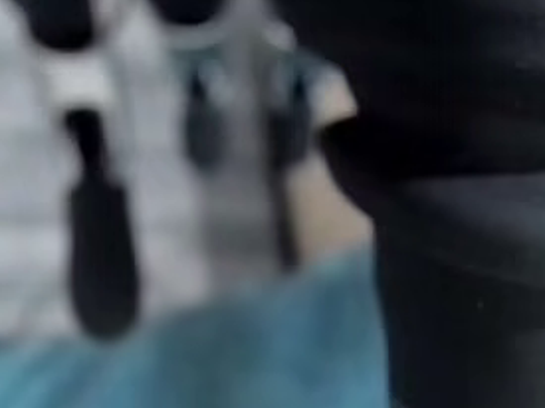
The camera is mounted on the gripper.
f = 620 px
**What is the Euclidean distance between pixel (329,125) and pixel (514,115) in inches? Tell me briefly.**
A string stretched from pixel (329,125) to pixel (514,115) would measure 1.0 in.

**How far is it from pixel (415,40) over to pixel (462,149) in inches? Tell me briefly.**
A straight line from pixel (415,40) to pixel (462,149) would be 0.5 in long.

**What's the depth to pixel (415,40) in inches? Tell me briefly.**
Seen from the camera, pixel (415,40) lies at a depth of 2.5 in.

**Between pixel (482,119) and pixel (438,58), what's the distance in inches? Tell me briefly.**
The distance from pixel (482,119) to pixel (438,58) is 0.3 in.

